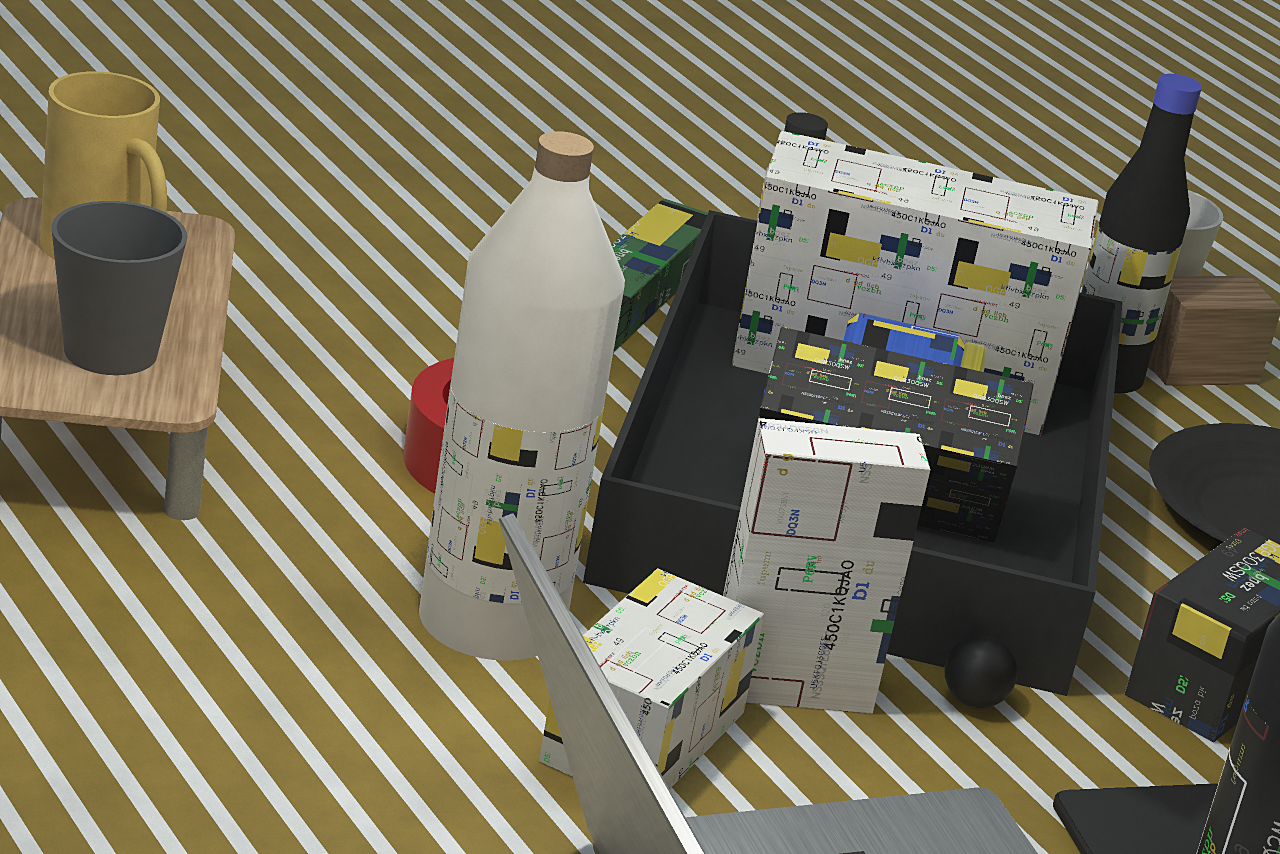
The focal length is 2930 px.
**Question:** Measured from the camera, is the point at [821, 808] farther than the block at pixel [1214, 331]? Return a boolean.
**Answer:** false

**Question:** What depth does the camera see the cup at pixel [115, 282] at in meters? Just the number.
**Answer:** 1.72

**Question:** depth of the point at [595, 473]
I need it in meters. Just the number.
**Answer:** 1.90

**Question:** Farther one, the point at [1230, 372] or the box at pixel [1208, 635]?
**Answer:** point at [1230, 372]

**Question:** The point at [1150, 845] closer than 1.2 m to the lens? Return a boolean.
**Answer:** false

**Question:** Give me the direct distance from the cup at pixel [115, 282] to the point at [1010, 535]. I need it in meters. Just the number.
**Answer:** 0.60

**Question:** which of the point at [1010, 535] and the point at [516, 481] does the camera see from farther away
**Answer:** point at [1010, 535]

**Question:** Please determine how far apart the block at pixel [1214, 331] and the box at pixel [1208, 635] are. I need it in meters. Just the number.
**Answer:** 0.45

